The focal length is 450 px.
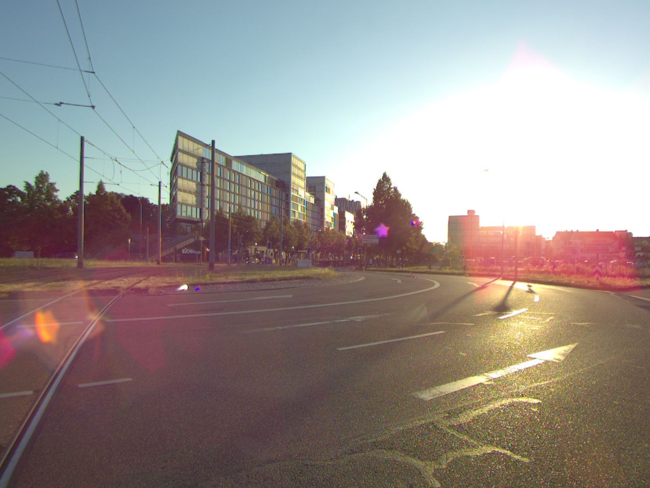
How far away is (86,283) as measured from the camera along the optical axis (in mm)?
14987

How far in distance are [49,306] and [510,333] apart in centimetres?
1008

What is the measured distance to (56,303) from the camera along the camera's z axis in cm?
1052

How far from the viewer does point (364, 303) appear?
13040 millimetres

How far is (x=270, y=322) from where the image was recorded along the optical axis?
9180 millimetres

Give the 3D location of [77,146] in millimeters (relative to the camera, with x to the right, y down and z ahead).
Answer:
(-16753, -6359, 29429)

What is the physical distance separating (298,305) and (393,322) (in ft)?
10.1

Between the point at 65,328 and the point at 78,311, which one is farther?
the point at 78,311

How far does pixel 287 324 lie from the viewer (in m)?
8.96

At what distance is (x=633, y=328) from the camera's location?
10016mm

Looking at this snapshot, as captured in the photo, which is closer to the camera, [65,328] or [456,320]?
[65,328]

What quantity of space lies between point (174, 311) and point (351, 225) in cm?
6770

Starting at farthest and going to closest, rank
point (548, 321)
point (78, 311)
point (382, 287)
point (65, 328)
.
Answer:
point (382, 287), point (548, 321), point (78, 311), point (65, 328)

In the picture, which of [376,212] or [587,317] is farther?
[376,212]

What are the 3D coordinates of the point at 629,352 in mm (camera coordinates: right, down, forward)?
(4935, 1698, 7524)

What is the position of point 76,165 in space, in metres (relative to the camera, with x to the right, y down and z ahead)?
(-16.84, -5.12, 29.49)

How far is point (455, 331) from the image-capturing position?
29.2ft

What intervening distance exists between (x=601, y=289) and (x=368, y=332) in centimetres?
2109

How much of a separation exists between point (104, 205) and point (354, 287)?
6147 cm

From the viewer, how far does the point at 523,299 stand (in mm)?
16181

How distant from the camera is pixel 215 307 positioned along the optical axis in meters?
11.0

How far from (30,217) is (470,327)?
67.9 metres

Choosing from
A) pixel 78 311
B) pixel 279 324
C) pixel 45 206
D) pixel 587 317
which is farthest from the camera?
pixel 45 206
